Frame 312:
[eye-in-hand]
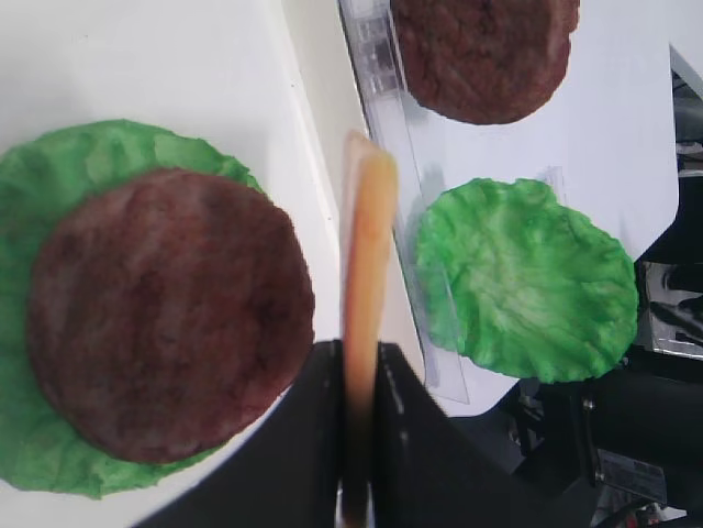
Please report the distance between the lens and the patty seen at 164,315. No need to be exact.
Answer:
16 centimetres
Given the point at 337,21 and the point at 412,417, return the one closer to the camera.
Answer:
the point at 412,417
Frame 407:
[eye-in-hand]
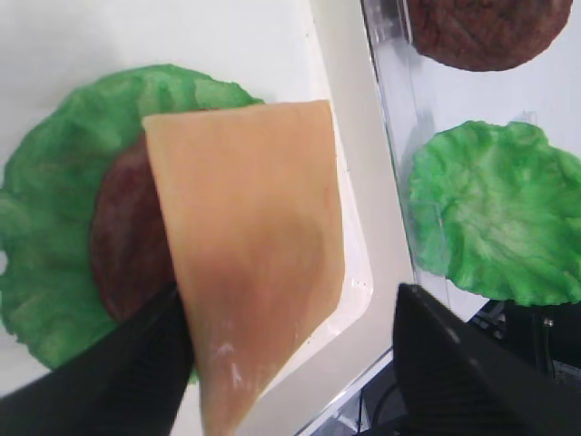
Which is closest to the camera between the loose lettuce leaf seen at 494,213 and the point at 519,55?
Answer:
the point at 519,55
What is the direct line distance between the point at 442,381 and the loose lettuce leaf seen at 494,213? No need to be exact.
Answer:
19 centimetres
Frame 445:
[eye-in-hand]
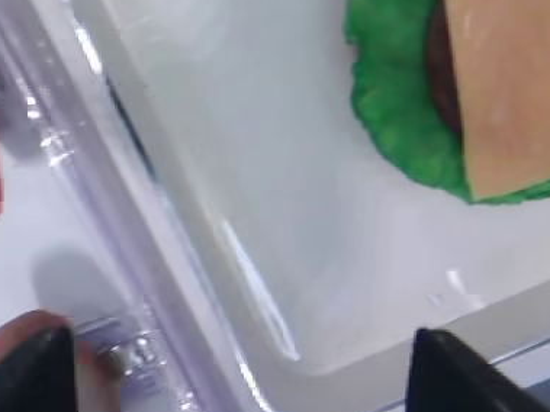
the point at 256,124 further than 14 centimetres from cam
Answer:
yes
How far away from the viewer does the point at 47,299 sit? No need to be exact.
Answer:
27 centimetres
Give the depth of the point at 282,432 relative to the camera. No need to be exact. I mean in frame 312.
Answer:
8 centimetres
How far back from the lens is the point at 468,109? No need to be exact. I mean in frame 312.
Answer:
25 centimetres
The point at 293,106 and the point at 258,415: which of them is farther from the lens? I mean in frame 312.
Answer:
the point at 293,106
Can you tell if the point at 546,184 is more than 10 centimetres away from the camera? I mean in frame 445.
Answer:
yes
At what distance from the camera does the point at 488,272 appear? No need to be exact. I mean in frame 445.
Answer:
30 centimetres
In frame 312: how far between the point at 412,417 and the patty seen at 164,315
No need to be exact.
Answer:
10 centimetres
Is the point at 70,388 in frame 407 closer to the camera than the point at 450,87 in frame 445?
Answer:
yes
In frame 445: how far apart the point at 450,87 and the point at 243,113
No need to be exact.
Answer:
7 centimetres
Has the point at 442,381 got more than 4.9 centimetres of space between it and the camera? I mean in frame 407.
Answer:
yes
